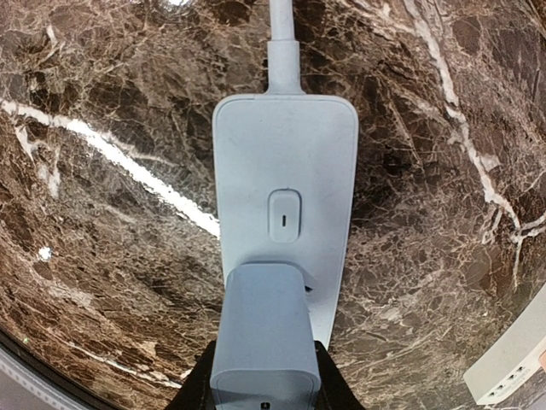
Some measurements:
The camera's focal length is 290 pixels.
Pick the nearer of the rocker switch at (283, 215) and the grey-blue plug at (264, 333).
the grey-blue plug
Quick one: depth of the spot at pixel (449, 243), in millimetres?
128 millimetres
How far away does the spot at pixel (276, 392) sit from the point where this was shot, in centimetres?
6.3 centimetres
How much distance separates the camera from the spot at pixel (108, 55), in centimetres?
9.8 centimetres
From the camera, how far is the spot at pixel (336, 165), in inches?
3.4 inches
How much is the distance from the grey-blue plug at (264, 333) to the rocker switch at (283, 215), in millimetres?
36 millimetres
